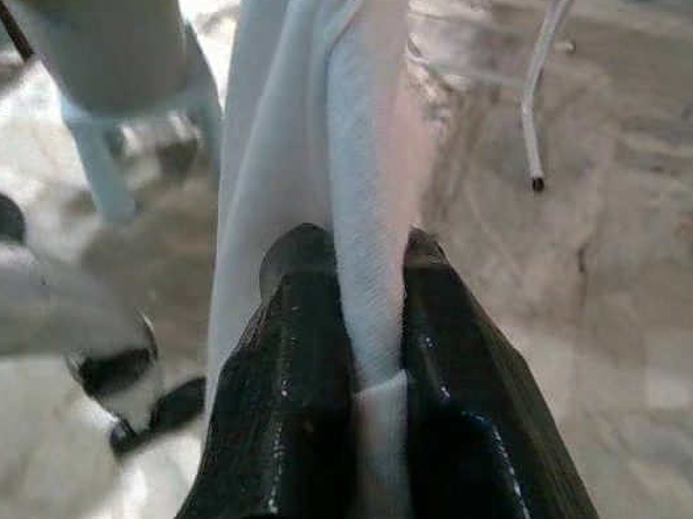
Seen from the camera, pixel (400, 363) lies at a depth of 6.3 cm.
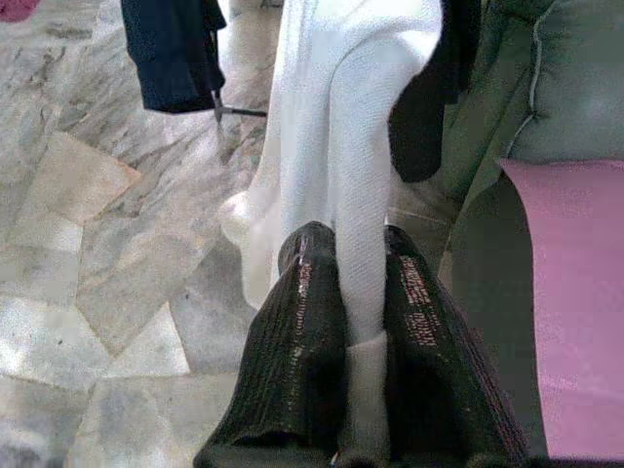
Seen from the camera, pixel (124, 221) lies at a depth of 95.7 cm.
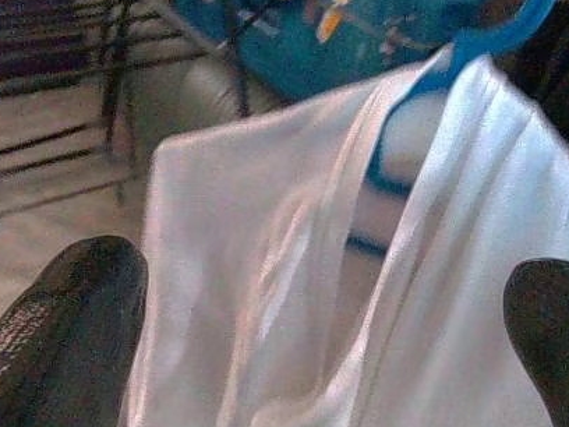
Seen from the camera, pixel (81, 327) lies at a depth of 7.2 cm.
